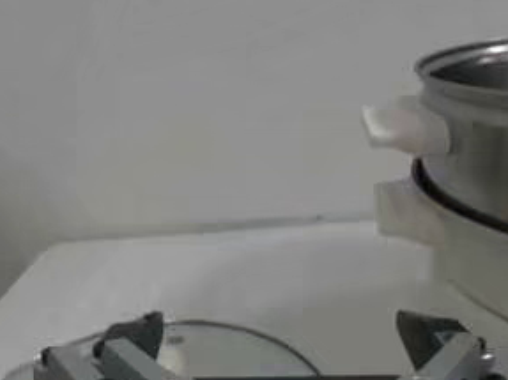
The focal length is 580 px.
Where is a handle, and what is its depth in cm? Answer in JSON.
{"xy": [406, 129], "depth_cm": 32.9}
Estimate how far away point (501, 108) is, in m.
0.279
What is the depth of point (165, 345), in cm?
47.6
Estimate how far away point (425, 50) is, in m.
0.642
